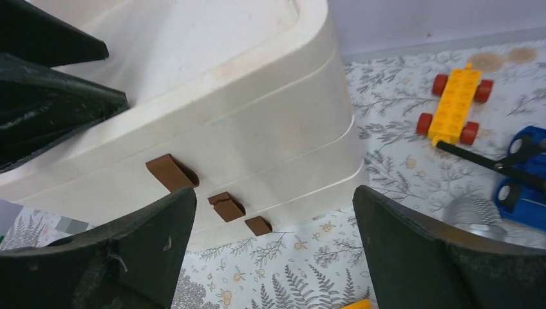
Prompt: Depth to the point at (433,77), please. Give it in inches. Use a full sentence.
Response: From where the picture was taken, the point at (433,77) is about 15.2 in away.

Prompt: What is the distance between the camera and the point at (335,110) in inches? Use a full sentence.
Response: The photo places the point at (335,110) at a depth of 7.4 in.

Prompt: How far is the point at (406,118) from where the picture was taken in inches? Use a full sentence.
Response: The point at (406,118) is at a depth of 14.6 in.

Prompt: i need the depth for the point at (248,127)
Give it in inches. Use a full sentence.
Response: The distance between the lens and the point at (248,127) is 7.1 in.

Prompt: Compare the depth of the point at (467,194) and the point at (173,214); which is closer to the camera? Use a full sentence.
Response: Between the point at (467,194) and the point at (173,214), the one closer to the camera is the point at (173,214).

Prompt: Estimate the real-world distance between the point at (248,127) and the point at (335,110). Give it in inches. Use a full sentence.
Response: A straight line from the point at (248,127) to the point at (335,110) would be 2.4 in long.

